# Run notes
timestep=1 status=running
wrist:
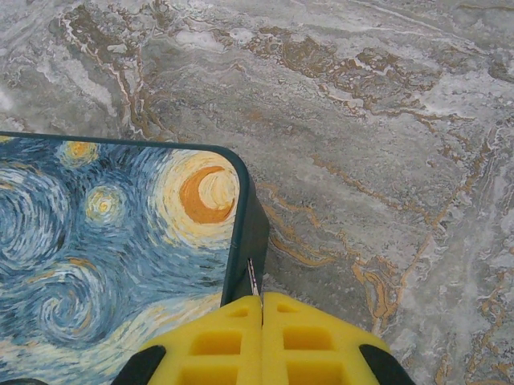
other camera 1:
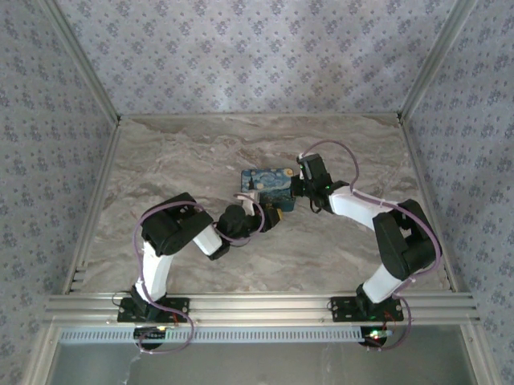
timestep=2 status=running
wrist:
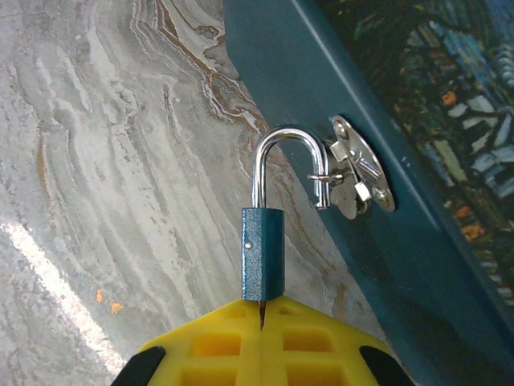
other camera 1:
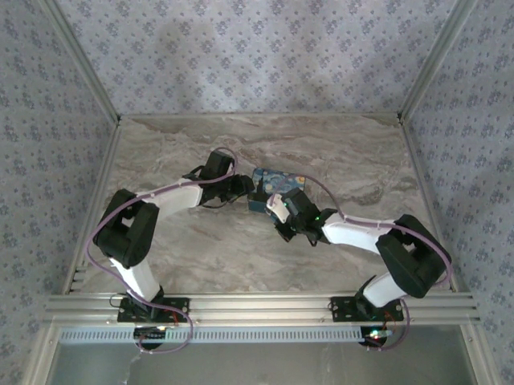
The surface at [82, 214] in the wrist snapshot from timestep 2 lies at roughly 12.3 cm from the camera.
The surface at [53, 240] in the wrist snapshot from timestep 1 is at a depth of 10.4 cm.
